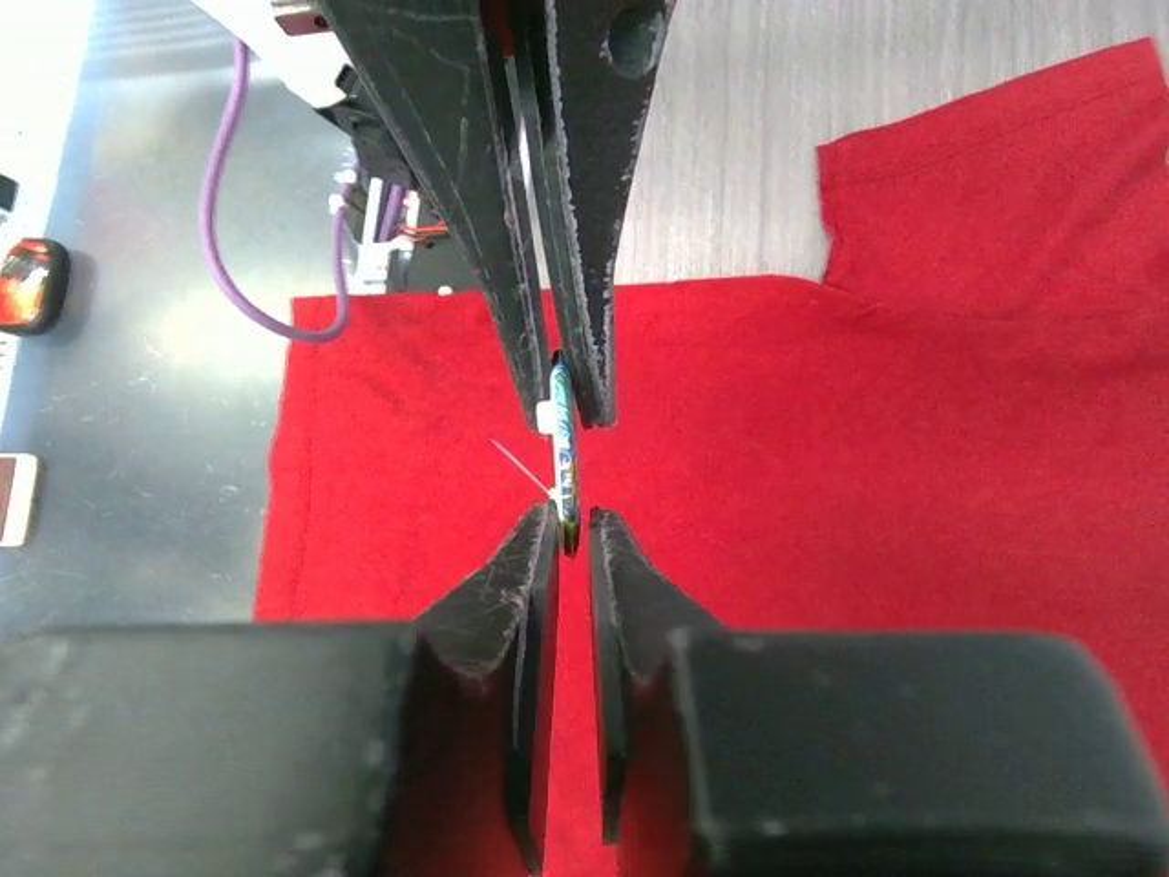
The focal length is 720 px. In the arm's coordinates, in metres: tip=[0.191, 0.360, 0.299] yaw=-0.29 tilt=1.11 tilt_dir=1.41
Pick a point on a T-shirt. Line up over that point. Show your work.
T-shirt: at (919, 439)
Where the gripper would land: (573, 524)
Gap right in the picture ≈ 0.120 m
Gap up in the picture ≈ 0.069 m
Picture right, in the arm's axes = (cos(yaw), sin(yaw)) = (cos(-0.29), sin(-0.29)) = (0.958, -0.286)
Picture up, in the arm's axes = (-sin(yaw), cos(yaw)) = (0.286, 0.958)
Move = gap right * picture right + gap up * picture up = 0.120 * (0.958, -0.286) + 0.069 * (0.286, 0.958) = (0.135, 0.032) m
New position = tip + move = (0.191, 0.360) + (0.135, 0.032) = (0.326, 0.392) m
Distance to move = sqrt(0.135^2 + 0.032^2) = 0.139 m
Already lined up (within 0.02 m)? 0.139 >= 0.02, so no
